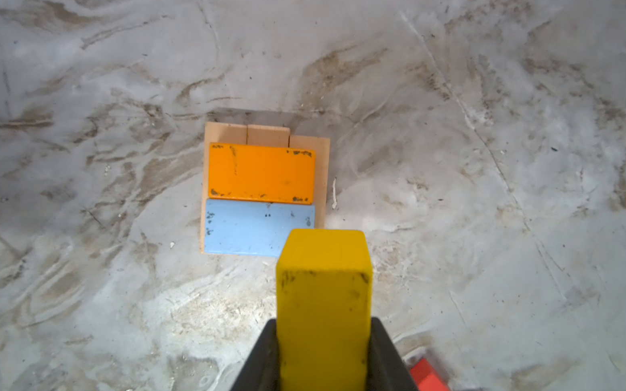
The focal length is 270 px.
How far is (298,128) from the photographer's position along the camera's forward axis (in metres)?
0.18

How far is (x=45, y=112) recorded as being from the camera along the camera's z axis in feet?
0.56

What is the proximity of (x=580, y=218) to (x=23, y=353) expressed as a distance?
0.39 meters

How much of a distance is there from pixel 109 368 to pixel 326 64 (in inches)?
9.38

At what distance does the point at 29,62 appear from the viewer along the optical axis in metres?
0.17

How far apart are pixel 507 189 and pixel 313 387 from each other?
0.588 ft

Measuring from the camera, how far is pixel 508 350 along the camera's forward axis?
0.665ft

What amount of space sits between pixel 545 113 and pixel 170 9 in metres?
0.25

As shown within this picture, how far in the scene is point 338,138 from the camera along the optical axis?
177 mm

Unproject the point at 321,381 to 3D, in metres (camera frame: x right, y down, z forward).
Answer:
(0.003, 0.053, 0.085)

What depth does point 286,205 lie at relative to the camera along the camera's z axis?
15.3cm

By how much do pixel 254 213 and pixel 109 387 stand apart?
0.523 ft

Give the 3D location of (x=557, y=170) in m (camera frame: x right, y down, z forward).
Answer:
(0.173, -0.017, 0.185)

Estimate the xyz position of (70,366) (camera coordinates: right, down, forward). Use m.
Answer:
(-0.161, 0.106, 0.192)

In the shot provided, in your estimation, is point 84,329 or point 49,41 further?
point 84,329

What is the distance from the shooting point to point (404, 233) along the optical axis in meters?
0.19

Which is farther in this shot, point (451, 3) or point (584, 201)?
point (584, 201)

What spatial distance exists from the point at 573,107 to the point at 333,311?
22.0 cm

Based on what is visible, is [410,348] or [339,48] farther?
[410,348]

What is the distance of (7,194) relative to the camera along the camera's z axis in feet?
0.58

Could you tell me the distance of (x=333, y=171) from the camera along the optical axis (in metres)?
0.18
